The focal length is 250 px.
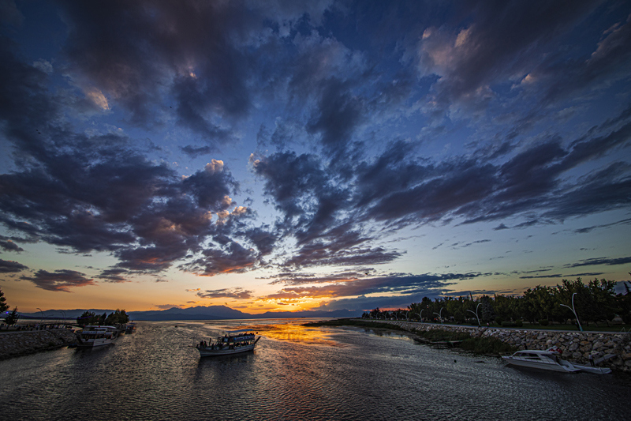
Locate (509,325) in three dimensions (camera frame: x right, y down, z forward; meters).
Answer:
(60.35, 35.74, 78.38)

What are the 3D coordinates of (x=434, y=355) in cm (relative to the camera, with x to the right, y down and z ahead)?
(2581, 3156, 5491)

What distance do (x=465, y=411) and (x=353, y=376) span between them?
1783 cm

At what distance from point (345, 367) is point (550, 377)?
97.6 feet

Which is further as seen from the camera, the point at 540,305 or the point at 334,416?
the point at 540,305

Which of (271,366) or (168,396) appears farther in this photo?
(271,366)

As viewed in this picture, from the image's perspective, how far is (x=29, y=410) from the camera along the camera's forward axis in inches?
1012

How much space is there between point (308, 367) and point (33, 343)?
7139 centimetres

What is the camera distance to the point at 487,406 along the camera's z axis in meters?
26.4

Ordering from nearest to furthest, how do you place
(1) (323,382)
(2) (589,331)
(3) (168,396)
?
(3) (168,396)
(1) (323,382)
(2) (589,331)

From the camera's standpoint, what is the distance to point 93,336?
2810 inches

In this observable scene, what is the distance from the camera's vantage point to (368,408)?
26047 mm

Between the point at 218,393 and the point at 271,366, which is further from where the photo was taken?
the point at 271,366

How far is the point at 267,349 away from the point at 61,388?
152 feet

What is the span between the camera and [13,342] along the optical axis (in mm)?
58125

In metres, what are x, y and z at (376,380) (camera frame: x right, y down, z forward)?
(8.91, 24.72, 36.81)

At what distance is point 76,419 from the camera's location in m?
24.0

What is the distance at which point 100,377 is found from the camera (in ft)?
126

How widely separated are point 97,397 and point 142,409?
8.42 meters

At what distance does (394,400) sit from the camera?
28547 millimetres

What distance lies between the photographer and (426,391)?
31375mm

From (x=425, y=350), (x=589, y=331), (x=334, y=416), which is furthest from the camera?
(x=425, y=350)

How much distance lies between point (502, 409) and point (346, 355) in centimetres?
3876
